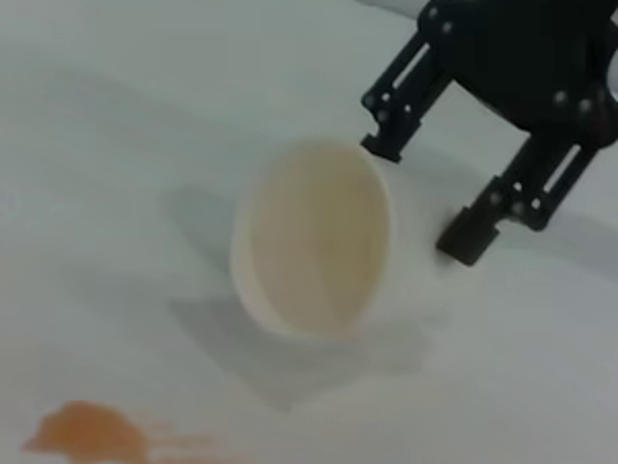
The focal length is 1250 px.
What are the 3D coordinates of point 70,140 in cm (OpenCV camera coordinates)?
(-11.4, -4.4, 58.9)

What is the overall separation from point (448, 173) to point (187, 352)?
0.26 meters

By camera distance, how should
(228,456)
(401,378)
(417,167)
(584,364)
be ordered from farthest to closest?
1. (417,167)
2. (584,364)
3. (401,378)
4. (228,456)

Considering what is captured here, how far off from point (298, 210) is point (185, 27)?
0.33 meters

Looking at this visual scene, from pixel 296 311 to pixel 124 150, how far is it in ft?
0.52

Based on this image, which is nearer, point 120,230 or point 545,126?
point 545,126

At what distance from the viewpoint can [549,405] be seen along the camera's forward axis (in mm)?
512

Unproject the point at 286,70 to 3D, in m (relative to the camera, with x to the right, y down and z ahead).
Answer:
(-0.013, -0.098, 0.755)

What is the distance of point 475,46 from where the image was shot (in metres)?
0.47

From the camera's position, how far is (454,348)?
529 millimetres

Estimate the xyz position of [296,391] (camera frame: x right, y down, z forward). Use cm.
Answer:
(-0.5, 5.9, 46.7)

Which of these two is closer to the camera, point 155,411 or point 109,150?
point 155,411

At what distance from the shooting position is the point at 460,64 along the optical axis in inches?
18.47

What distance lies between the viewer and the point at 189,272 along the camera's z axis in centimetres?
51.8

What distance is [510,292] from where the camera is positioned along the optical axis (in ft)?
1.92

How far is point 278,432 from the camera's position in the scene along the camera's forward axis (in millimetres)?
442

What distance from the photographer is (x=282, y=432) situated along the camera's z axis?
1.454 ft

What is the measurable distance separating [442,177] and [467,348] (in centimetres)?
16.9

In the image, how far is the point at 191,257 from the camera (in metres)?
0.53

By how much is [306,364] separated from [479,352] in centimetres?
8.6

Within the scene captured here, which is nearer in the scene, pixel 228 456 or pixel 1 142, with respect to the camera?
pixel 228 456

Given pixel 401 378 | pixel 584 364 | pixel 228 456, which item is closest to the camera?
pixel 228 456

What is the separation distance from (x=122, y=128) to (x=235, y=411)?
0.719 ft
